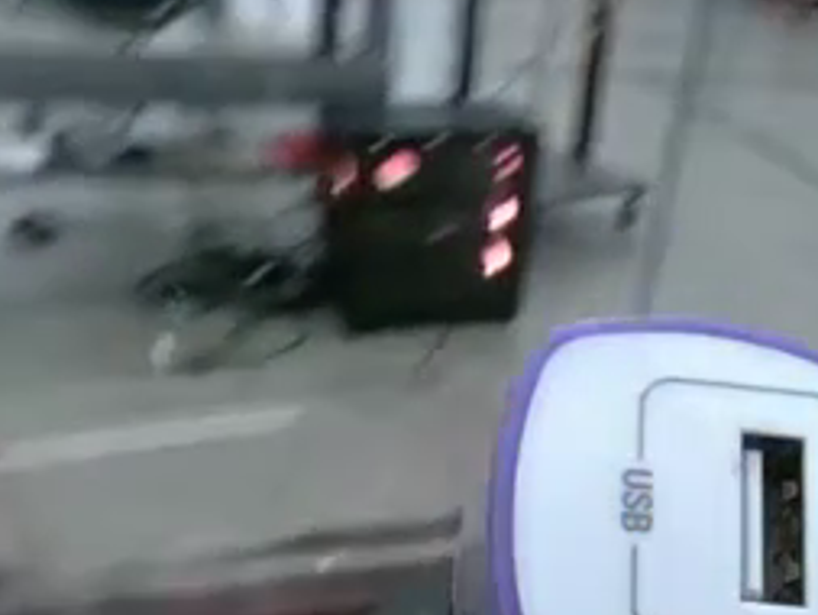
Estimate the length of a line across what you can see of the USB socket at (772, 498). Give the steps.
True size ≈ 1.2 cm
Edges: (772, 435), (772, 600)
Apparent size = 600 − 435 = 165 px
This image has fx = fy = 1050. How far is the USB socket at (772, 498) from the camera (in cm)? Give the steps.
Depth = focal length × true size ÷ apparent size = 1050 × 1.2 ÷ 165 = 7.6 cm
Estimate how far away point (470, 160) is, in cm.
233.2
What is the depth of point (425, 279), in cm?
242.5
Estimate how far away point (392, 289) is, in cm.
240.6
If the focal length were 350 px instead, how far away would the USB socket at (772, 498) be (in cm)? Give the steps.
Depth = focal length × true size ÷ apparent size = 350 × 1.2 ÷ 165 = 2.5 cm
